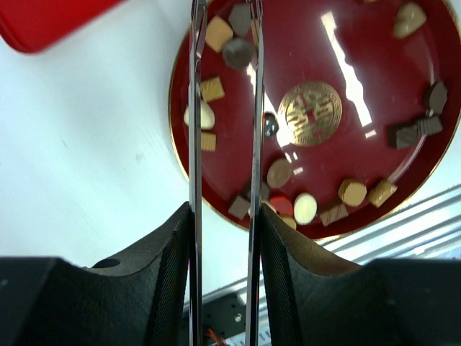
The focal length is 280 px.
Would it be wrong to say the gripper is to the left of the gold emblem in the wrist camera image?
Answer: no
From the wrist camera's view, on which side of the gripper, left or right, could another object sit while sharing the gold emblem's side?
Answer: right
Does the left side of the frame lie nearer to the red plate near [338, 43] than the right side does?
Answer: no
